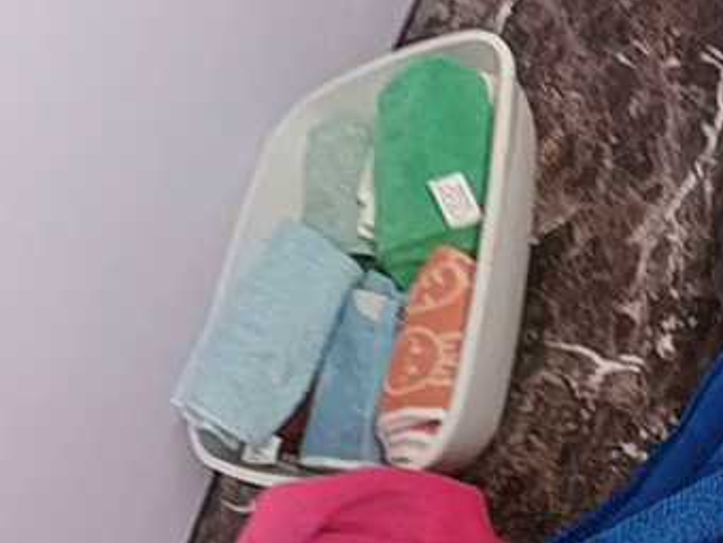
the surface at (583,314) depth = 47 centimeters
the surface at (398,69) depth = 61 centimeters
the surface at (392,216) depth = 53 centimeters
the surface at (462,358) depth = 41 centimeters
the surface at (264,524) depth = 42 centimeters
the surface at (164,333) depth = 64 centimeters
